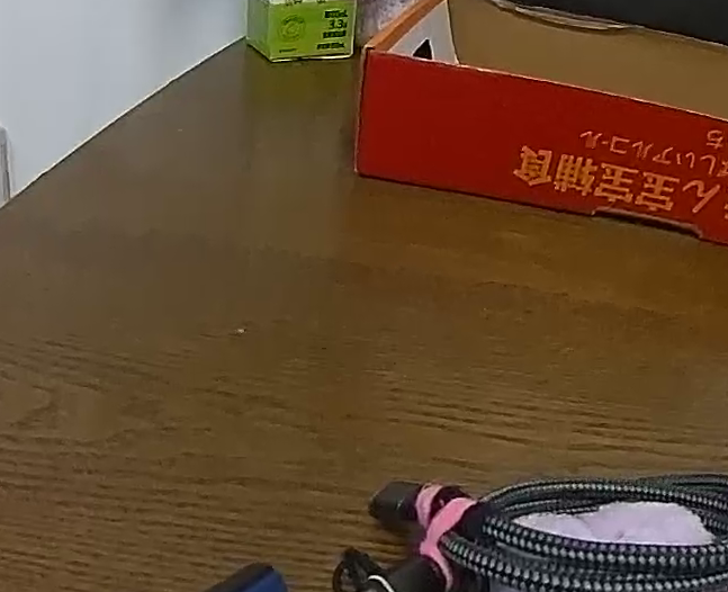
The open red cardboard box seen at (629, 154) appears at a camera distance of 41.2 centimeters.
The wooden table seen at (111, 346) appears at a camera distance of 31.4 centimeters.
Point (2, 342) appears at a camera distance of 31.2 centimeters.
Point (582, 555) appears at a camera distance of 16.9 centimeters.
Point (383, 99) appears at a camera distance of 43.3 centimeters.
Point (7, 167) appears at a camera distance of 97.5 centimeters.
